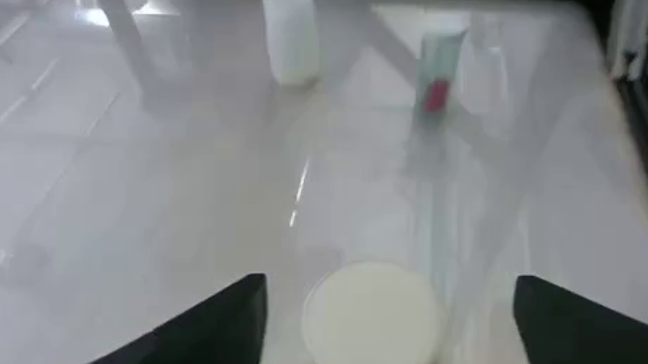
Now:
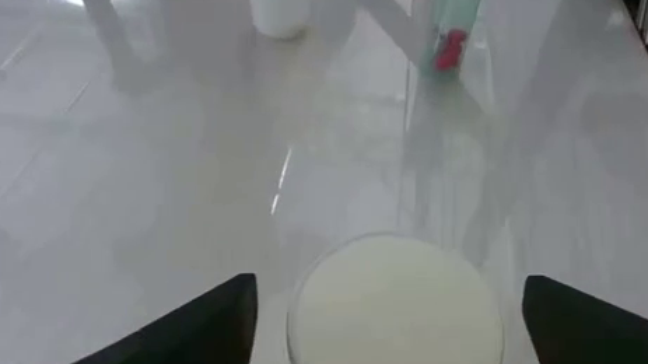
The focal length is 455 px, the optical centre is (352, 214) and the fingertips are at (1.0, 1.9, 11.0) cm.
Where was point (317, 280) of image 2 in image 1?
[321, 298]
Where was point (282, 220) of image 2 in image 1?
[298, 235]
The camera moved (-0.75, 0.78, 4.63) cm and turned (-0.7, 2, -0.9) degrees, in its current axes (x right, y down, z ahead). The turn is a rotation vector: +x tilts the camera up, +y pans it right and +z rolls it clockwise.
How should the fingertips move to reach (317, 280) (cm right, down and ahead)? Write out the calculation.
Same point in image 1: (321, 298)
Lens distortion: small
Corrected for the turn = (321, 298) rotated by (0.7, -2, 0.9) degrees = (304, 292)
Parallax in x = 304 − 317 = -13 px
Pixels from centre = 304 − 352 = -48 px
Depth = (focal length × move right − pixels from centre × move ahead) ÷ parallax = (455 × (-0.75) − (-48) × 4.63) ÷ (-13) = (-341.25 − (-222.24)) ÷ (-13) = -119.01 ÷ (-13) = 9.2 cm
Right of the camera = (x − centre x) × depth ÷ focal length = (317 − 352) × 9.2 ÷ 455 = -0.7 cm
Down from the camera = (y − centre y) × depth ÷ focal length = (280 − 214) × 9.2 ÷ 455 = 1.3 cm
Offset = (right, down, depth) − fingertips = (-0.7, 1.3, 9.2) − (1.0, 1.9, 11.0) = (-1.7, -0.6, -1.8) cm
Between the fingers? maybe
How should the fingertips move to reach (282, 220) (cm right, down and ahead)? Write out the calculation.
Same point in image 1: (298, 235)
Lens distortion: small
Corrected for the turn = (298, 235) rotated by (0.7, -2, 0.9) degrees = (282, 229)
Parallax in y = 229 − 220 = 9 px, too small to triangulate
Estimated depth ≈ 19.0 cm
Right of the camera = (x − centre x) × depth ÷ focal length = (282 − 352) × 19.0 ÷ 455 = -2.9 cm
Down from the camera = (y − centre y) × depth ÷ focal length = (220 − 214) × 19.0 ÷ 455 = 0.3 cm
Offset = (right, down, depth) − fingertips = (-2.9, 0.3, 19.0) − (1.0, 1.9, 11.0) = (-3.9, -1.6, 8.0) cm
Between the fingers? no
